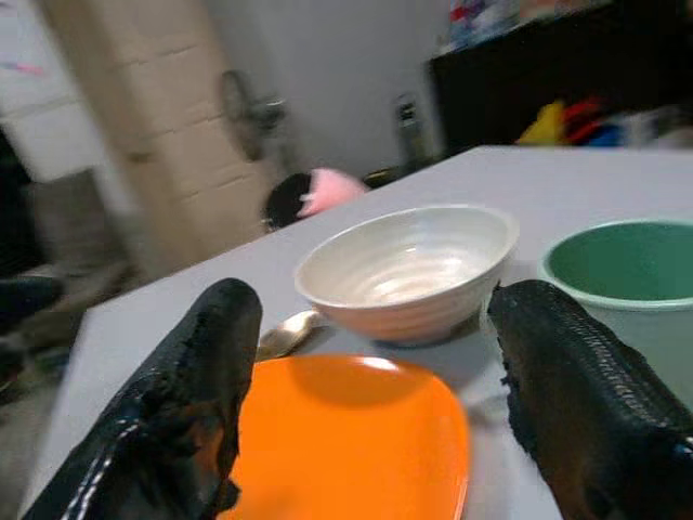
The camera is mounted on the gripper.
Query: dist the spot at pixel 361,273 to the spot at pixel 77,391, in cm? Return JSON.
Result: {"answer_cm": 30.6}
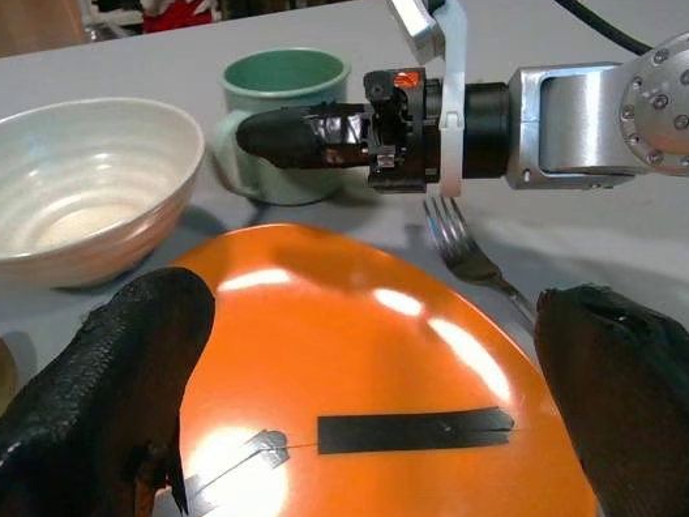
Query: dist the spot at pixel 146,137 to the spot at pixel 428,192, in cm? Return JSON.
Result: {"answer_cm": 19.1}
